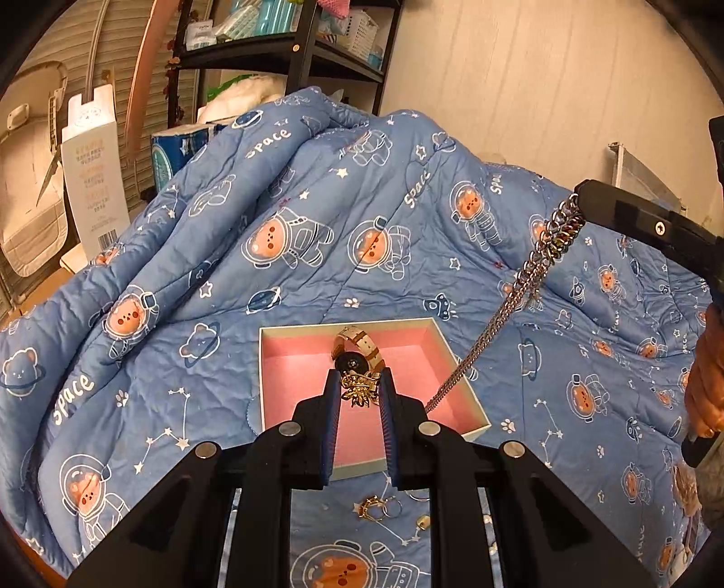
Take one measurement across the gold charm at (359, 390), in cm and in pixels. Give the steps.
True size: about 1.6 cm
Opposite edges: (359, 406), (360, 374)
Size in pixels = sqrt((360 - 359)^2 + (406 - 374)^2) = 32 px
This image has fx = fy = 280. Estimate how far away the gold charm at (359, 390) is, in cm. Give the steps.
Distance = focal length * true size / size in pixels = 280 * 1.6 / 32 = 14.0 cm
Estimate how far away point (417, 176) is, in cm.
38.1
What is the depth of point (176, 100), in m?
0.541
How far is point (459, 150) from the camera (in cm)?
40.1
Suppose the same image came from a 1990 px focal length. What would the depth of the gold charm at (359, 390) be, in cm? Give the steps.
Distance = focal length * true size / size in pixels = 1990 * 1.6 / 32 = 99.5 cm
